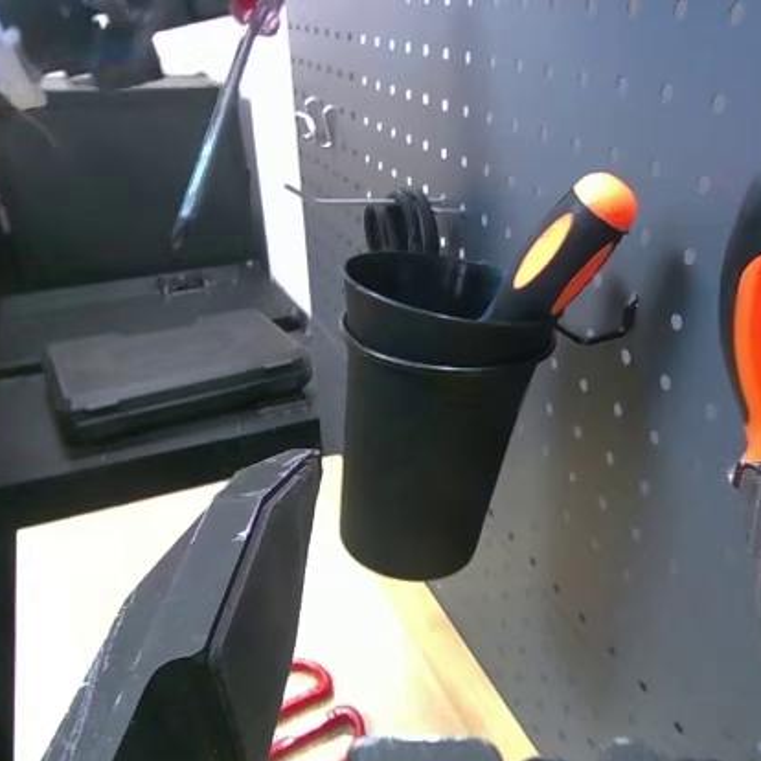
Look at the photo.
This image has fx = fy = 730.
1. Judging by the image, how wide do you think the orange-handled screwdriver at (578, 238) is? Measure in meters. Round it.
0.02 m
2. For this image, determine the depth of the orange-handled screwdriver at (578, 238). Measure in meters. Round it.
0.24 m
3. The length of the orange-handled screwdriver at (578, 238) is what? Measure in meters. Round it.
0.06 m
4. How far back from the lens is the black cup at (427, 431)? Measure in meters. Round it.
0.26 m
